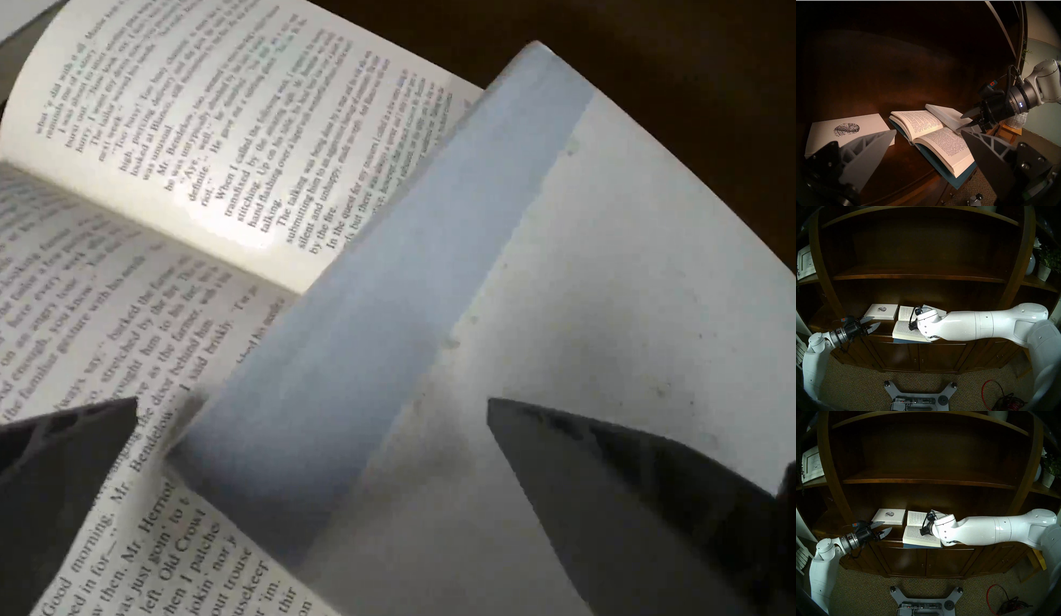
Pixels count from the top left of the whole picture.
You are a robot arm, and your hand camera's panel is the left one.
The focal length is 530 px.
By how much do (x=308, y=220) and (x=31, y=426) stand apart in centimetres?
11.6

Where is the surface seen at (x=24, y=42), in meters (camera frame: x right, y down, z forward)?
(-0.171, -0.123, 0.199)

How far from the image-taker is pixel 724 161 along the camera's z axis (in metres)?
0.280

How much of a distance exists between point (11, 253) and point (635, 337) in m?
0.197

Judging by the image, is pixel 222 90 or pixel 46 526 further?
pixel 222 90

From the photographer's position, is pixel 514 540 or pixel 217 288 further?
pixel 217 288

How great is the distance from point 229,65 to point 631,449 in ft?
0.603

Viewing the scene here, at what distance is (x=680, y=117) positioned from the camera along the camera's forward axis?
0.887ft

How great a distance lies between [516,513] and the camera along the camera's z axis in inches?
5.38

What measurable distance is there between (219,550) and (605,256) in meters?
0.155

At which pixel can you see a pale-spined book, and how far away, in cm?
(490, 333), 15.8 cm

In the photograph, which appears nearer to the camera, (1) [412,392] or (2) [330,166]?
(1) [412,392]

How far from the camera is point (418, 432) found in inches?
5.36

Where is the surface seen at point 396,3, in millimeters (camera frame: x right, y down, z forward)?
(3, -163, 266)

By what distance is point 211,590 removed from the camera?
0.123 m

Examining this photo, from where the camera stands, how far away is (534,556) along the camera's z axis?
13.3 centimetres

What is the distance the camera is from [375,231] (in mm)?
154

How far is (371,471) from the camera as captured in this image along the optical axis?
127 mm
